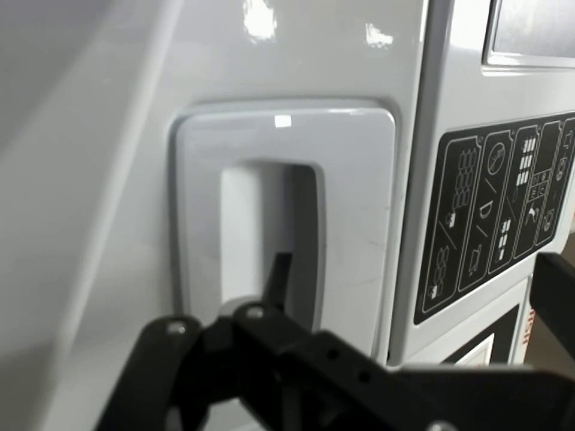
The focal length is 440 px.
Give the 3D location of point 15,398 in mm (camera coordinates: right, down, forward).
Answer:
(-67, 46, 116)

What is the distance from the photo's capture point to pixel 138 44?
101mm

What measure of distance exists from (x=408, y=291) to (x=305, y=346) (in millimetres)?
147

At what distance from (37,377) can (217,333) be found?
0.046m

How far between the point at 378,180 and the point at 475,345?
221 millimetres

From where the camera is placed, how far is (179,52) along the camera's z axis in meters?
0.136

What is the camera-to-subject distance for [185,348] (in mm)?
102

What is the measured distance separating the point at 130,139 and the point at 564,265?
0.132m

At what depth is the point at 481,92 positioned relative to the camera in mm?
211

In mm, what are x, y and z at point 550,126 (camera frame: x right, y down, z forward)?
(175, -59, 278)

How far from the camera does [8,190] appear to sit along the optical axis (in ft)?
0.326

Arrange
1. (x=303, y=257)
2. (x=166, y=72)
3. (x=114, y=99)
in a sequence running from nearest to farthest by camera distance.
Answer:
(x=114, y=99) < (x=166, y=72) < (x=303, y=257)

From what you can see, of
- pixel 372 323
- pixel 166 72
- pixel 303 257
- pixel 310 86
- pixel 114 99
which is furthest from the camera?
pixel 372 323

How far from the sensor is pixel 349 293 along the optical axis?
0.200 meters

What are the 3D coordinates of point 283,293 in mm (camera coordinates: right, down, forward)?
(-1, 23, 129)

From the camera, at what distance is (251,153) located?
156 millimetres

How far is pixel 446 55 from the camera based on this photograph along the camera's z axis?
0.612 feet

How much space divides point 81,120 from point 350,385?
0.080 m

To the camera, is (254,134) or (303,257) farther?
(303,257)

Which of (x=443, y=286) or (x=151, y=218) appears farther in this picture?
(x=443, y=286)

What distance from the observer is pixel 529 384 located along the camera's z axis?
0.284 feet

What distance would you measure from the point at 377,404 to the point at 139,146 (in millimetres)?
102

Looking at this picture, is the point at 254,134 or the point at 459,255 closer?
the point at 254,134
